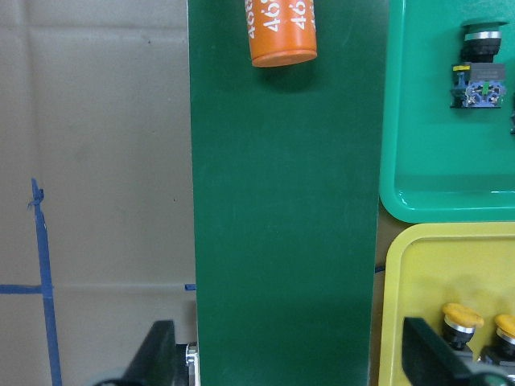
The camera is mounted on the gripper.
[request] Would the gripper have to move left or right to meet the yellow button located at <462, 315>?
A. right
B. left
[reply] A.
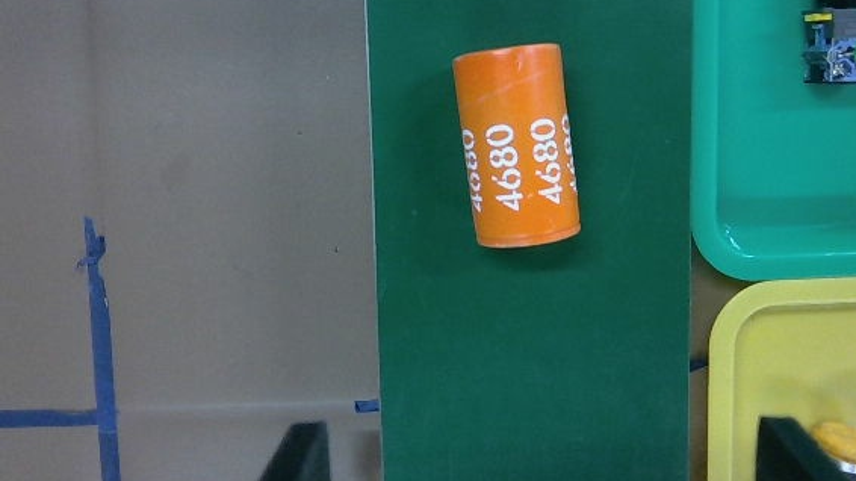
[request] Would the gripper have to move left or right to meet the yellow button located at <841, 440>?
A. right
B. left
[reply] A.
